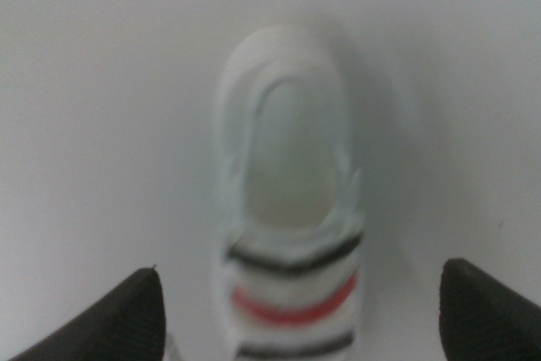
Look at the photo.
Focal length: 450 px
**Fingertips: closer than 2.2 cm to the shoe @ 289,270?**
no

